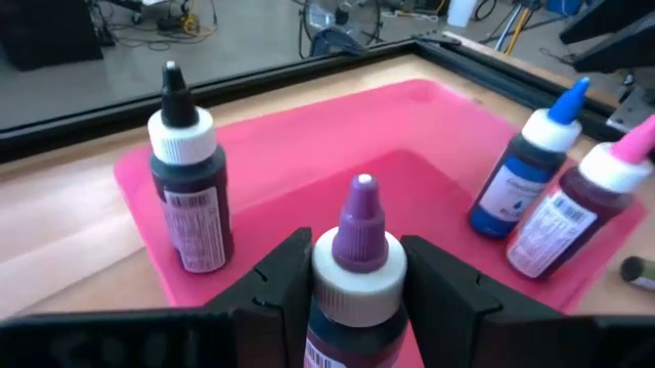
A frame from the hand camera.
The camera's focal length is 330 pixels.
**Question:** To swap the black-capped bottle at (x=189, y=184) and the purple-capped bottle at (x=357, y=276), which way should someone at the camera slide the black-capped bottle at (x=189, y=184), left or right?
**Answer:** Right

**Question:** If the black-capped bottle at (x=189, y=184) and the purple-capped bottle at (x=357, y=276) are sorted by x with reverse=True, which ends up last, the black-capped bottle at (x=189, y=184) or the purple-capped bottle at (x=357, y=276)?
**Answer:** The black-capped bottle

